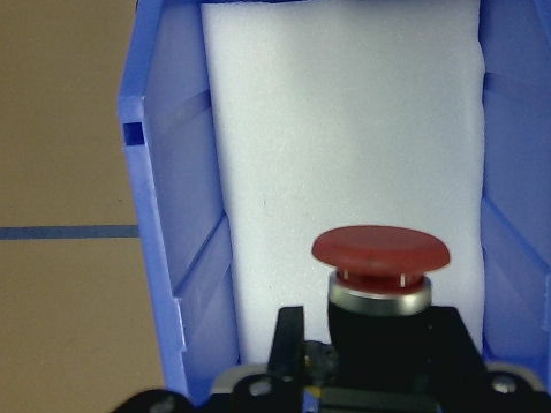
Give me the longest visible dimension of the red-capped button.

~38 mm.

Say the depth of the red-capped button.

~149 mm.

